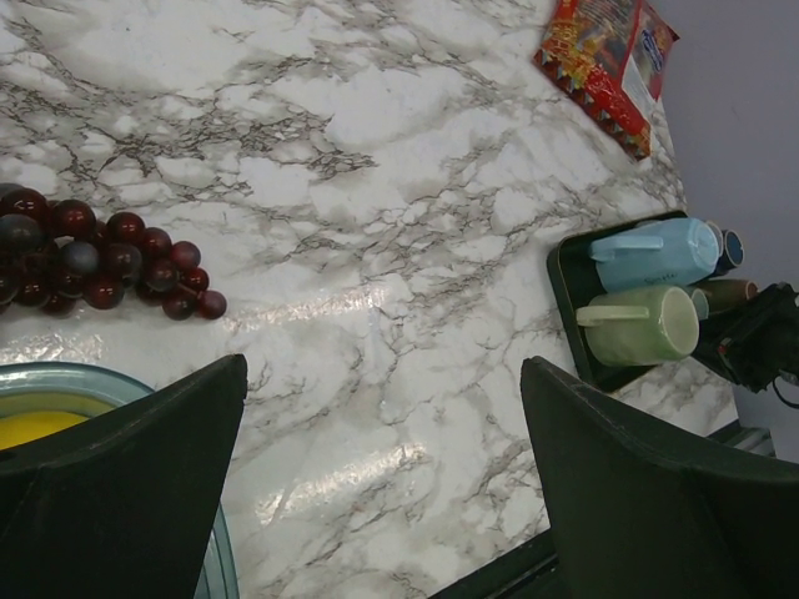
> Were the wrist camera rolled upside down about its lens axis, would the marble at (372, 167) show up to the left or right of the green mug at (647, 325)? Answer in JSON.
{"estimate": "right"}
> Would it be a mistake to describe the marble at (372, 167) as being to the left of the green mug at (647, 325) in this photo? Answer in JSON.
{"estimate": "no"}
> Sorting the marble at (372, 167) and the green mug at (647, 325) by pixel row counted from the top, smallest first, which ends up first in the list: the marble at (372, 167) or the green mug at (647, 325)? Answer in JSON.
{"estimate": "the marble"}
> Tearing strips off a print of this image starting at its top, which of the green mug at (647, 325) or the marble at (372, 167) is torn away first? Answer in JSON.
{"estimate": "the marble"}
